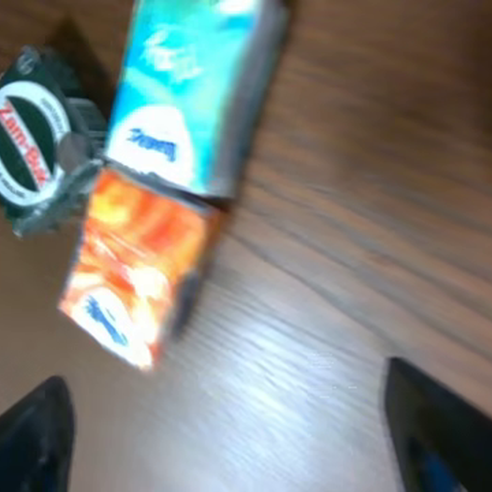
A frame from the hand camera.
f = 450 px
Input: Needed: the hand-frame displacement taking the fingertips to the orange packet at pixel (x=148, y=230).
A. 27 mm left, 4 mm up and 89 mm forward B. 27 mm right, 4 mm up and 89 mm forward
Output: A. 27 mm left, 4 mm up and 89 mm forward
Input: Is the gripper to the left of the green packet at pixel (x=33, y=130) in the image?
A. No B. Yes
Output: A. No
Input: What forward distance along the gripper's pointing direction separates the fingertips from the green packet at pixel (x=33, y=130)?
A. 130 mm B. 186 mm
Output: A. 130 mm
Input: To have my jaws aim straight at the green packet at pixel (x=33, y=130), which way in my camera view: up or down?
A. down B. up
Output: B. up
